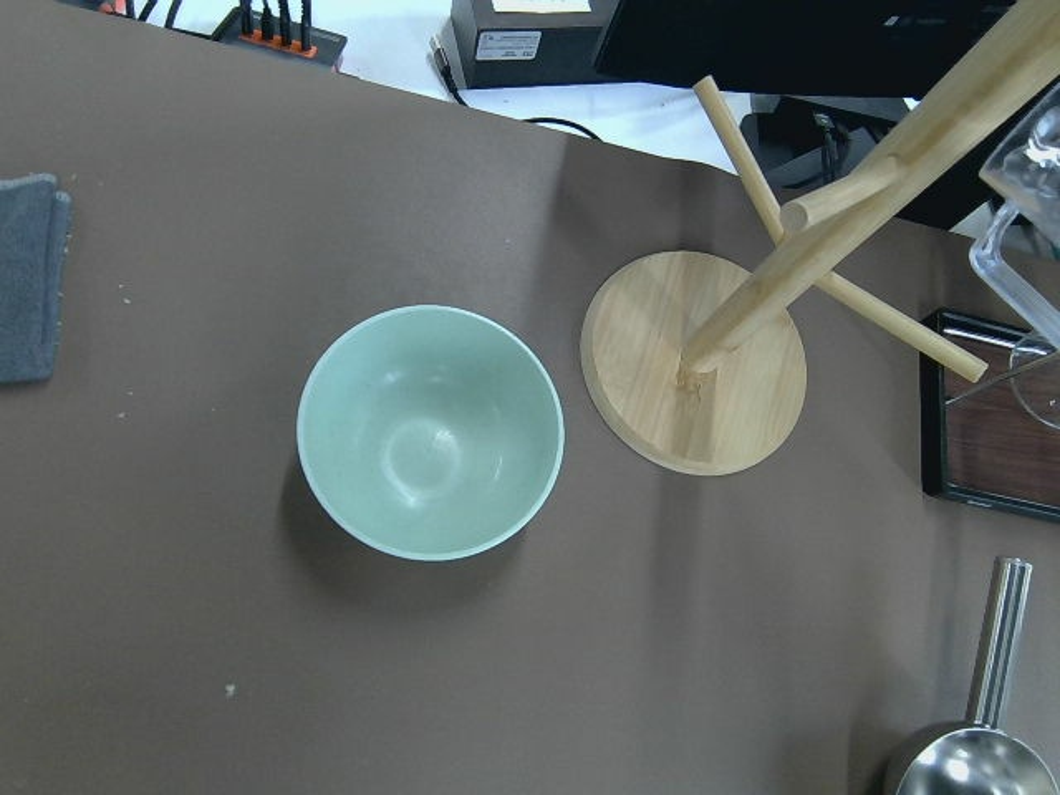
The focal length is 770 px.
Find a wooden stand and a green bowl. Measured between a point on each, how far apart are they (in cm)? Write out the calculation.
Wooden stand: at (693, 365), depth ≈ 46.9 cm
Green bowl: at (433, 414), depth ≈ 43.2 cm
Difference across the image ≈ 15.7 cm
Depth difference = 46.9 - 43.2 = 3.7 cm
Total distance = √(difference across the image² + depth difference²) = √(15.7² + 3.7²) = 16.1 cm
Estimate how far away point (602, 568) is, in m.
0.438
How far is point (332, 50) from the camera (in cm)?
60.9
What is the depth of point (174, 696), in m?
0.376
